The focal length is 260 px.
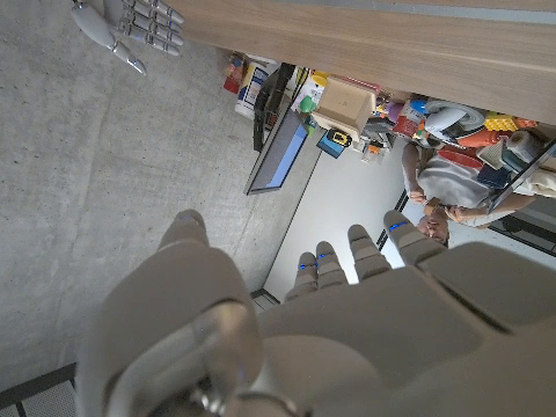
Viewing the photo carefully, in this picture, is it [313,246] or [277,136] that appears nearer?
[277,136]

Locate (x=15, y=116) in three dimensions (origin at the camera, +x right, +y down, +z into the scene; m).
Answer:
(-0.812, -0.261, 0.751)

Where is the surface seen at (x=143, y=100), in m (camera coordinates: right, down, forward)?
(-0.562, -0.411, 1.048)

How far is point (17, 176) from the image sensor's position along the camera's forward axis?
0.805m

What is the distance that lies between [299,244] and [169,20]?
87.70 inches

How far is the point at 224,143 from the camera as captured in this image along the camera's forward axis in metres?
1.509

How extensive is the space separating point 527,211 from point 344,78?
64.74 inches

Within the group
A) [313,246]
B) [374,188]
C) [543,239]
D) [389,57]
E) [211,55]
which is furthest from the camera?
[313,246]

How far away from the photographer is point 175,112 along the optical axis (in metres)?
1.183

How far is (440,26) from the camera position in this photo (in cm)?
38.9

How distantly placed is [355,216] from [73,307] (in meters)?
2.049

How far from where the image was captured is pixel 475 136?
799mm

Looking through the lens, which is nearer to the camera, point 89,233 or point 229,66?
point 89,233

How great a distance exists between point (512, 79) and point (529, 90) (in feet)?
0.124

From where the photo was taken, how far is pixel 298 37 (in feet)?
1.977

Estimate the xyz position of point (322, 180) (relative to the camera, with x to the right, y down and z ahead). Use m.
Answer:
(0.416, -0.243, 2.503)

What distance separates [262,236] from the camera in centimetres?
234.2

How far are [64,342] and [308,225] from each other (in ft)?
6.501

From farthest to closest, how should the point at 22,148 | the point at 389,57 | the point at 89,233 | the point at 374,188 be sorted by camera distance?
the point at 374,188 → the point at 89,233 → the point at 22,148 → the point at 389,57

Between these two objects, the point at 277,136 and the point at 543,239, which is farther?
the point at 543,239

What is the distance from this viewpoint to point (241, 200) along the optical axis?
1.867 meters

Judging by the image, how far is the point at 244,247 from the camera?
7.092ft

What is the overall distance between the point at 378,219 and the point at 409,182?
0.577 metres
